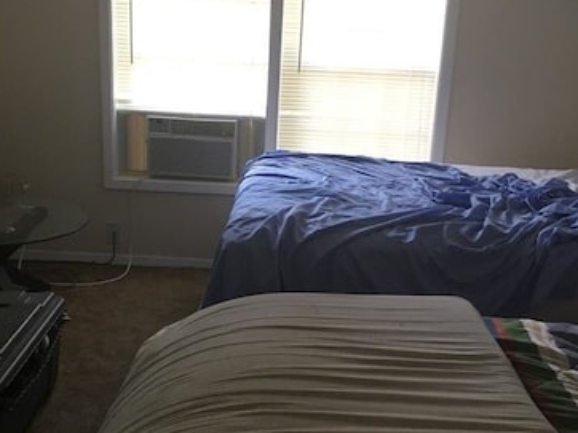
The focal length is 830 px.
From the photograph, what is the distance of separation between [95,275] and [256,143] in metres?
1.09

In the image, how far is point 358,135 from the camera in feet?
14.5

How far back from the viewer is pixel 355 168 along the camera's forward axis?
12.6ft

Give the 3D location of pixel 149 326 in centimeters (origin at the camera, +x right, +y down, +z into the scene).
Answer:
(-62, 48, 362)

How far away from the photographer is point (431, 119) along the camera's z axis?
14.3 feet

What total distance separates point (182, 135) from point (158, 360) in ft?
8.84

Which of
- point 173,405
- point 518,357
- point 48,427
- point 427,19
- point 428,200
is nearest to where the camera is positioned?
point 173,405

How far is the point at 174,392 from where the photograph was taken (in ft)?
4.94

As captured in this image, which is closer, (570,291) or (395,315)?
(395,315)

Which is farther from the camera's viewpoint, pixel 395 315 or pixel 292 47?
pixel 292 47

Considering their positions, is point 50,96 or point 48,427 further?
point 50,96

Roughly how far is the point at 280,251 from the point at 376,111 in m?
1.77

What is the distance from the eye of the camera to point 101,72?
4238 mm

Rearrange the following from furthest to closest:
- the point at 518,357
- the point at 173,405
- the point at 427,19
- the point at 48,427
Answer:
the point at 427,19
the point at 48,427
the point at 518,357
the point at 173,405

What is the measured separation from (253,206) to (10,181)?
1777 millimetres

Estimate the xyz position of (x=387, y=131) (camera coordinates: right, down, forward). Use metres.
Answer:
(0.51, -0.44, 4.40)

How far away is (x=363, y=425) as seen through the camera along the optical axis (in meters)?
1.38

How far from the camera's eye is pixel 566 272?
2775mm

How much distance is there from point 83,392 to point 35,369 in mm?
385

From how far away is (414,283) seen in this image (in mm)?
2790

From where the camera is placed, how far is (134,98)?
4.34m

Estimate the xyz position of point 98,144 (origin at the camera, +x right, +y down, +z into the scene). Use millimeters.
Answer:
(-994, -373, 4323)

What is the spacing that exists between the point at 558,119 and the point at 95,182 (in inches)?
94.5
